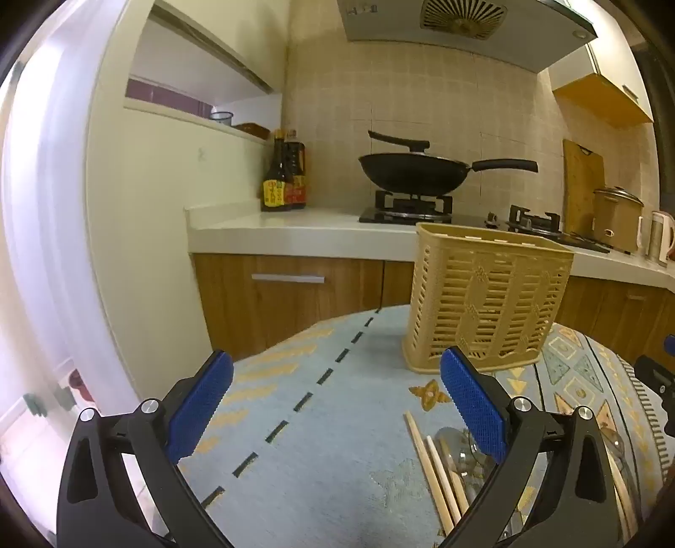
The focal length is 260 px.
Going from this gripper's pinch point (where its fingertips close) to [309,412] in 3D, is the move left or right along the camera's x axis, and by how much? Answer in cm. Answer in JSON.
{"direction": "left", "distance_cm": 2.4}

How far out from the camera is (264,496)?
0.405 feet

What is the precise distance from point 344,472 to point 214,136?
68.6cm

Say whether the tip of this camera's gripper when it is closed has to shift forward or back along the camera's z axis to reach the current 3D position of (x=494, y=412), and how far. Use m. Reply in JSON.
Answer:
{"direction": "back", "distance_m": 0.069}

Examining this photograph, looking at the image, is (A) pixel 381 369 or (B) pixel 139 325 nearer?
(A) pixel 381 369

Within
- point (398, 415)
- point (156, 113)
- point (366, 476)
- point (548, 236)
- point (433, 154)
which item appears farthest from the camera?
point (433, 154)

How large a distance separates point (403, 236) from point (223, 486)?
0.41 metres

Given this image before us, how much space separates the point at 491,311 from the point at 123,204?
1.707ft

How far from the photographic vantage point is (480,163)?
20.47 inches

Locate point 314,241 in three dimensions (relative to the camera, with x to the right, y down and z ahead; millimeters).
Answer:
(-40, -65, 445)

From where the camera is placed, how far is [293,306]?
1.657 feet

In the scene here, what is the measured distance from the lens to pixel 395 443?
0.563 ft

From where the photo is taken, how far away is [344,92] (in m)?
0.84

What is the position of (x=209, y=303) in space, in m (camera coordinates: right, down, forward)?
(-0.290, 0.054, 0.540)

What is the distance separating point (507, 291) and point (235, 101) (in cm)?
121.0

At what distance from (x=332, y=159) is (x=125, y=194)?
80.3cm

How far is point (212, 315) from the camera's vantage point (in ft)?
1.81

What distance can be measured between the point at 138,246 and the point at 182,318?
0.618 ft

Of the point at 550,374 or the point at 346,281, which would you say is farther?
the point at 346,281

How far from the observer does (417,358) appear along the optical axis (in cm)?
25.2

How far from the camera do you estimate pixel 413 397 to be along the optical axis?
220 millimetres

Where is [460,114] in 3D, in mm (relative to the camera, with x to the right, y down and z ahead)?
(495, -665, 801)

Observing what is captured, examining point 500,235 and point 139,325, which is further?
point 139,325

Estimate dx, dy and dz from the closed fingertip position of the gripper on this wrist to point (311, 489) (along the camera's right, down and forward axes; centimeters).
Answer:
(-1.8, 10.9, 0.3)

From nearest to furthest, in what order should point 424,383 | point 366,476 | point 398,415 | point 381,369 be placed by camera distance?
point 366,476 < point 398,415 < point 424,383 < point 381,369

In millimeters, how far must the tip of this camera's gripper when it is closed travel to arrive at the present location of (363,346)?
178

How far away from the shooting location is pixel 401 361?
0.891ft
